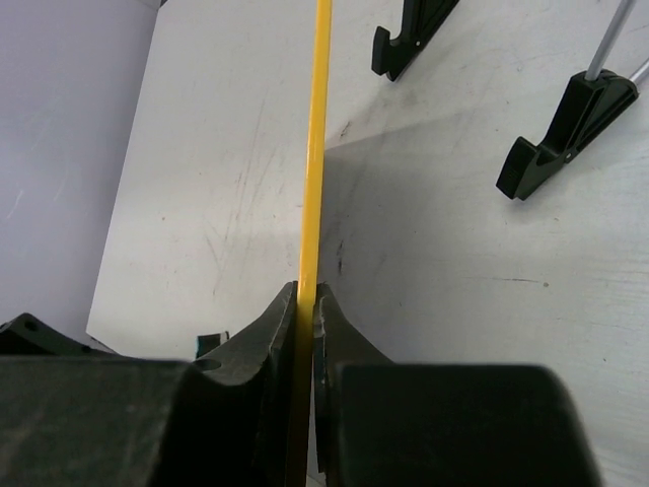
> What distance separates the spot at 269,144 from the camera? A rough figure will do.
42 cm
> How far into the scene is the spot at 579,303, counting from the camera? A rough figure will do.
19 cm
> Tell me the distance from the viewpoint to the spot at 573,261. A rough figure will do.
20 cm
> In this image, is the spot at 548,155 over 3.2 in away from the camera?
Yes
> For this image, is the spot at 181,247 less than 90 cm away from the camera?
Yes
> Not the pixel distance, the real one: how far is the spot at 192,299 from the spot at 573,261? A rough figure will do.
39 cm
